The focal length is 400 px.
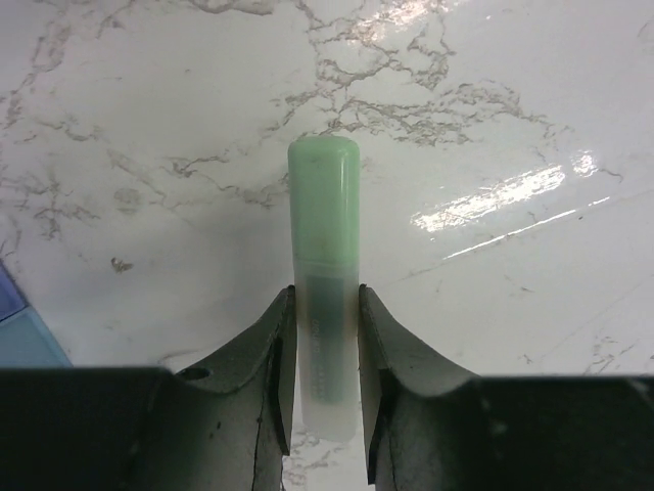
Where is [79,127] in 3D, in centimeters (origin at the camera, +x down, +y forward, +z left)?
(-5.2, 17.1, 11.0)

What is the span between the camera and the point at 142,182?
0.178 metres

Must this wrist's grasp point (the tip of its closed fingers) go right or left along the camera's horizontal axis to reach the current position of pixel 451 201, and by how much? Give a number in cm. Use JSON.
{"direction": "right", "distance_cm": 5.4}

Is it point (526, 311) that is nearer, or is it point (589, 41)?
point (589, 41)

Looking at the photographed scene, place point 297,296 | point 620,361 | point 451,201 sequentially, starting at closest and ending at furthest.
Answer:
1. point 297,296
2. point 451,201
3. point 620,361

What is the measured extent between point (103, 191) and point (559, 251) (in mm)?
208

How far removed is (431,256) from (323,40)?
0.102 metres

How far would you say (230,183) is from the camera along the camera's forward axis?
177mm

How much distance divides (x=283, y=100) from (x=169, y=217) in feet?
0.242

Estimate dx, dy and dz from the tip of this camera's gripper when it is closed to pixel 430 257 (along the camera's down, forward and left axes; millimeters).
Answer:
(-14, 34, -47)

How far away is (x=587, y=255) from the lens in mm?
181

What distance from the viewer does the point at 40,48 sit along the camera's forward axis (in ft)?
0.533

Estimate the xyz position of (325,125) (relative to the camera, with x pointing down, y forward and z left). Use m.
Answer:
(-0.051, 0.168, 0.003)

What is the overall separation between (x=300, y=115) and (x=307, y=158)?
4.3 centimetres

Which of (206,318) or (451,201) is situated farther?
(206,318)

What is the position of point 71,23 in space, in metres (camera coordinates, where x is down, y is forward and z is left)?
(-0.090, 0.159, 0.105)

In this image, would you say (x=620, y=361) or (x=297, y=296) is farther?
(x=620, y=361)

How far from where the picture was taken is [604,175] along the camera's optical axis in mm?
170

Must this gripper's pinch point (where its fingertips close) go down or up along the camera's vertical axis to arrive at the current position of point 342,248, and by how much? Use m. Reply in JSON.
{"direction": "up", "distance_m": 0.018}

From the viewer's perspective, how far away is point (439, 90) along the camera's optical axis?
16.2cm

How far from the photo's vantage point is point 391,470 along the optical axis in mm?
74

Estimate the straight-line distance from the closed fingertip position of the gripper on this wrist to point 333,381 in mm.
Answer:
35

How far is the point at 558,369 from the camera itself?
0.199m

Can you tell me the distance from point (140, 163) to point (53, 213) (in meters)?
0.050

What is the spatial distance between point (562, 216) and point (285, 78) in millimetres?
134

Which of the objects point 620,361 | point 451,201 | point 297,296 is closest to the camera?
point 297,296

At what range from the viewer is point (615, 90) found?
16.0cm
